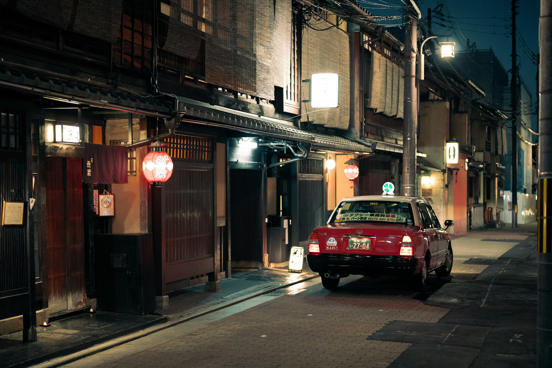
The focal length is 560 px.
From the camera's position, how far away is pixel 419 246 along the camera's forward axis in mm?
11070

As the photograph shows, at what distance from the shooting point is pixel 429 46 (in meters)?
29.1

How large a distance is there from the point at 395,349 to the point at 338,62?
14.0 meters

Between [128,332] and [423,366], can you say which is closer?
[423,366]

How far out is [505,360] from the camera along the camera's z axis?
6.76 m

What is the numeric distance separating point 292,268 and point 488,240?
1641 centimetres

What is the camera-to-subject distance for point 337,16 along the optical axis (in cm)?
2017

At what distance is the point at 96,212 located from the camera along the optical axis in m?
9.98

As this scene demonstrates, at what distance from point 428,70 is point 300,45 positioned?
590 inches

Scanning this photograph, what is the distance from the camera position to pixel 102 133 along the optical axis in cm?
1023

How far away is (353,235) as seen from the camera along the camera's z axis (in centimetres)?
1101

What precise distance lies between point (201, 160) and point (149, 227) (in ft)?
7.44

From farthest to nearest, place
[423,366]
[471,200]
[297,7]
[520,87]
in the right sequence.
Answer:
[520,87]
[471,200]
[297,7]
[423,366]

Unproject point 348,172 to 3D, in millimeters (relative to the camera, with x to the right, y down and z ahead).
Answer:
(2599, -419, 19906)

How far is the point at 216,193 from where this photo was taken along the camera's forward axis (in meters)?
12.4

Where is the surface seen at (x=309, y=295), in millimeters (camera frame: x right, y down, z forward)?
(694, 2322, 11562)

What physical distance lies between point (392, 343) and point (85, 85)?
19.0ft

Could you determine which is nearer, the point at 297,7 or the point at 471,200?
the point at 297,7

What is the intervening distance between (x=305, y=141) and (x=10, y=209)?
8354mm

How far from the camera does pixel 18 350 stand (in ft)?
23.9

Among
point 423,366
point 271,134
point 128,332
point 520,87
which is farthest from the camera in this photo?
point 520,87

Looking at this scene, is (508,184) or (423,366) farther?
(508,184)

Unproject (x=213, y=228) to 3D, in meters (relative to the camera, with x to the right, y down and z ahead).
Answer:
(-1.38, 0.98, 12.41)
